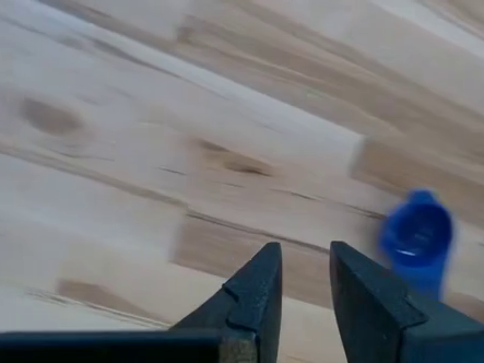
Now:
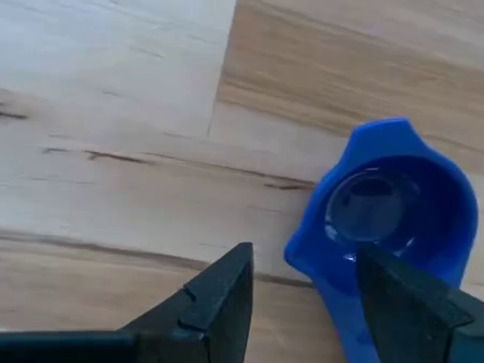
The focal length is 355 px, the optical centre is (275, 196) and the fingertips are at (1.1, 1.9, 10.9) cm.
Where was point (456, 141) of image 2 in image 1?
[452, 203]
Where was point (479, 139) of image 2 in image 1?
[460, 203]
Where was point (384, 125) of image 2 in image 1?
[418, 191]
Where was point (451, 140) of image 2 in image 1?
[450, 203]
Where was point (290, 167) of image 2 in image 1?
[374, 207]
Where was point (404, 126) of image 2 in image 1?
[427, 192]
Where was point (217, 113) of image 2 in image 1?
[348, 181]
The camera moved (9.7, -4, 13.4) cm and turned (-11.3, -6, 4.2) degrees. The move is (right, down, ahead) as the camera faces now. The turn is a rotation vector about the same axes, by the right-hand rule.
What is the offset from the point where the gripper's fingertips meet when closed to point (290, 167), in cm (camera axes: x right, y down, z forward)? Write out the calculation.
In image 1: (374, 207)
Lens distortion: small
With the camera's turn undone = (374, 207) rotated by (11.3, 6, -4.2) degrees = (415, 126)
Disparity in x = 415 - 290 = 125 px
Pixels from centre = 415 - 275 = 140 px
Depth = (focal length × move right - pixels from centre × move ahead) / disparity = (355 × 9.7 - 140 × 13.4) / 125 = (3443.5 - 1876) / 125 = 1567.5 / 125 = 12.5 cm
Right of the camera = (x - centre x) × depth / focal length = (290 - 275) × 12.5 / 355 = 0.5 cm
Down from the camera = (y - centre y) × depth / focal length = (167 - 196) × 12.5 / 355 = -1.0 cm
From the fingertips = (right, down, depth) - fingertips = (0.5, -1.0, 12.5) - (1.1, 1.9, 10.9) = (-0.6, -2.9, 1.6) cm
Between the fingers? no
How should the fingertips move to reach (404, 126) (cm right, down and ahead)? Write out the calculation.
In image 1: (427, 192)
Lens distortion: small
With the camera's turn undone = (427, 192) rotated by (11.3, 6, -4.2) degrees = (475, 105)
Disparity in x = 475 - 404 = 71 px
Pixels from centre = 475 - 275 = 200 px
Depth = (focal length × move right - pixels from centre × move ahead) / disparity = (355 × 9.7 - 200 × 13.4) / 71 = (3443.5 - 2680) / 71 = 763.5 / 71 = 10.8 cm
Right of the camera = (x - centre x) × depth / focal length = (404 - 275) × 10.8 / 355 = 3.9 cm
Down from the camera = (y - centre y) × depth / focal length = (126 - 196) × 10.8 / 355 = -2.1 cm
From the fingertips = (right, down, depth) - fingertips = (3.9, -2.1, 10.8) - (1.1, 1.9, 10.9) = (2.8, -4.0, -0.1) cm
Between the fingers? no
